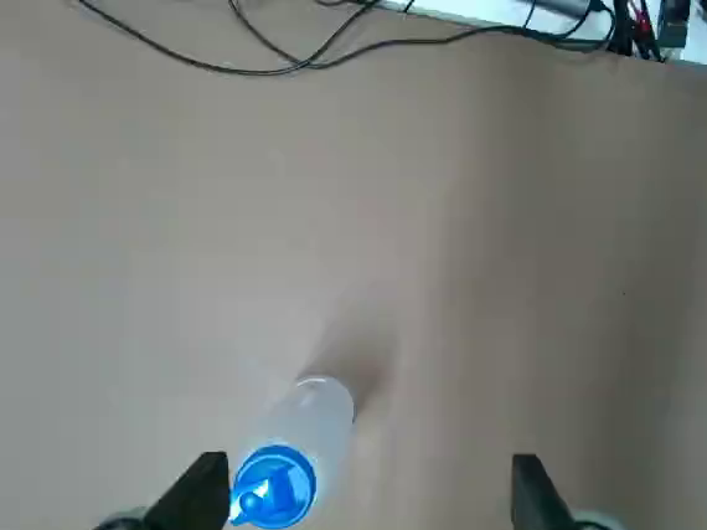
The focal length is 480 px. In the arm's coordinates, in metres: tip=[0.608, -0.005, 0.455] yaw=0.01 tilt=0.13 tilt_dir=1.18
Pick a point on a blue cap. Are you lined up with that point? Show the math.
Blue cap: at (274, 490)
Spot straight below the gripper: (380, 341)
Offset right in the picture ≈ -0.079 m
Offset up in the picture ≈ -0.092 m
Picture right, in the arm's axes = (cos(yaw), sin(yaw)) = (cos(0.01), sin(0.01)) = (1.000, 0.010)
Picture up, in the arm's axes = (-sin(yaw), cos(yaw)) = (-0.010, 1.000)
Move = offset right · picture right + offset up · picture up = -0.079 · (1.000, 0.010) + (-0.092) · (-0.010, 1.000) = (-0.078, -0.093) m
Target = tip + move = (0.608, -0.005) + (-0.078, -0.093) = (0.530, -0.098) m
Length of the move = √((-0.078)² + (-0.093)²) = 0.121 m
Lined up (within 0.02 m)? 0.121 ≥ 0.02, so no
